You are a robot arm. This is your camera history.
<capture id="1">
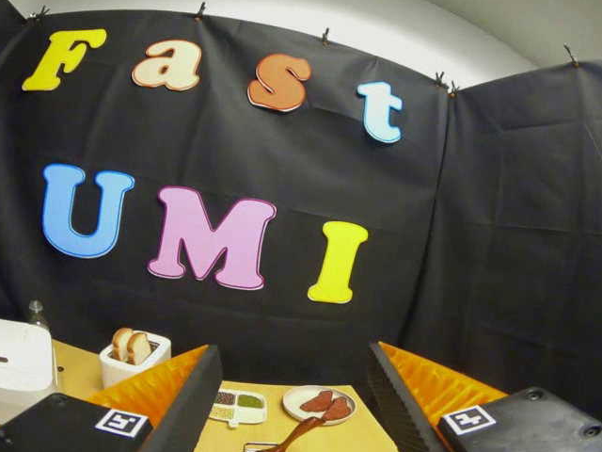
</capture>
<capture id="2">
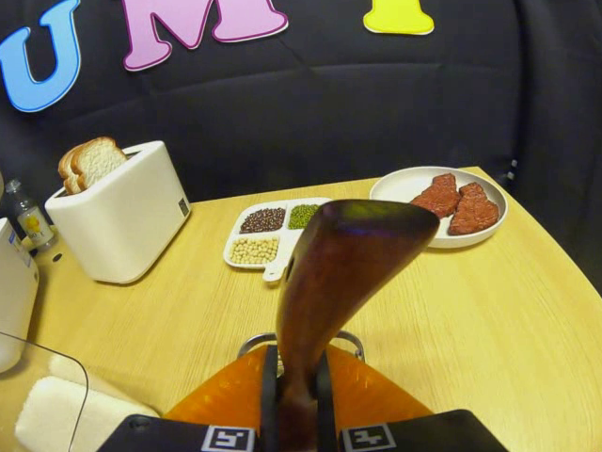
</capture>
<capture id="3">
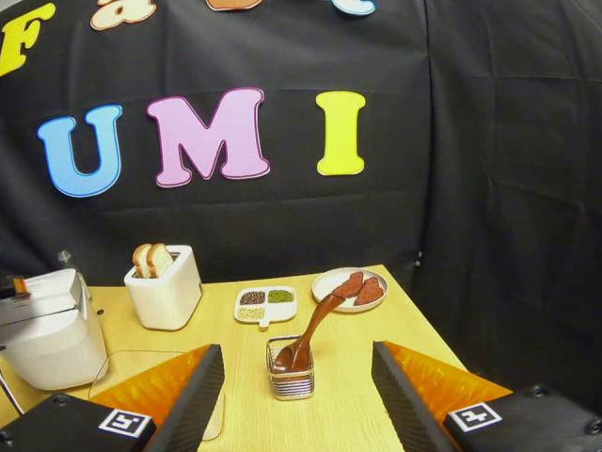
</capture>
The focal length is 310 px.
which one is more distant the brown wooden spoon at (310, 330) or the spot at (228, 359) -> The spot at (228, 359)
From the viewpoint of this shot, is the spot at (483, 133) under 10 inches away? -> No
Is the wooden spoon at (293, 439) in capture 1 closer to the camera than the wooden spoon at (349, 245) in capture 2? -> No
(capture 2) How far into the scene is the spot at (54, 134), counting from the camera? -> 20.7 inches
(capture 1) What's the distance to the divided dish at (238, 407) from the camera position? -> 24.4 inches
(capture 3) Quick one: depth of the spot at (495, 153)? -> 30.1 inches
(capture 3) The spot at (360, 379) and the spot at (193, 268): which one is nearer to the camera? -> The spot at (360, 379)
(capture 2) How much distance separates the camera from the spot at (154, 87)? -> 20.0 inches
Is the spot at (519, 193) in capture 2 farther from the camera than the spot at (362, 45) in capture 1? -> No
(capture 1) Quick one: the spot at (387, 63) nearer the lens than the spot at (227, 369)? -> No
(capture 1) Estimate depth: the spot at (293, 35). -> 40.9 inches
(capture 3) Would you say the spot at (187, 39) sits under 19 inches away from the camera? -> No
